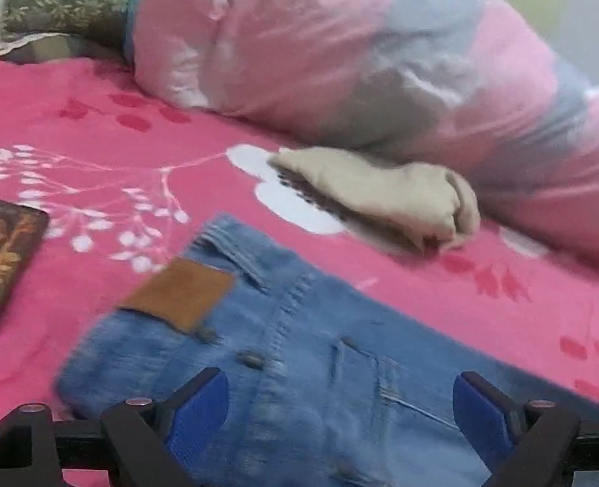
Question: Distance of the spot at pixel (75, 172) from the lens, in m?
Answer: 0.363

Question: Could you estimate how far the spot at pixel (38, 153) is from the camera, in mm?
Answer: 361

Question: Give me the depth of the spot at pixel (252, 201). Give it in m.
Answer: 0.459

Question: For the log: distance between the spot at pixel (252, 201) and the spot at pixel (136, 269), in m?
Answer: 0.188

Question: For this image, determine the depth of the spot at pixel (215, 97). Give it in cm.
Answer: 63.3

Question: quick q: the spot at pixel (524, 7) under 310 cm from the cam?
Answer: Yes

